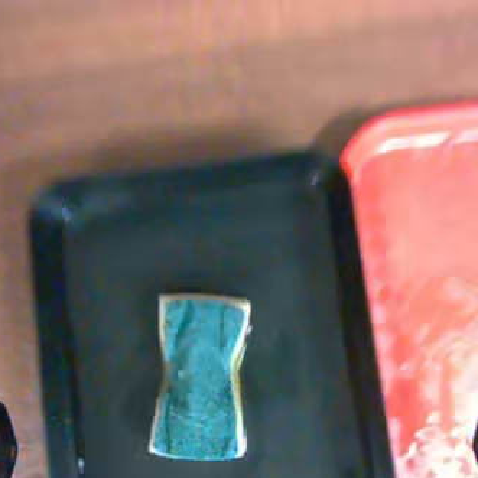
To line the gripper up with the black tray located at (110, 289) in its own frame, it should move 3 inches to the left and 3 inches down.
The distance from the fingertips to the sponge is 7 inches.
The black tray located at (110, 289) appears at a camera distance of 12 inches.
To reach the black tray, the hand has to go left.
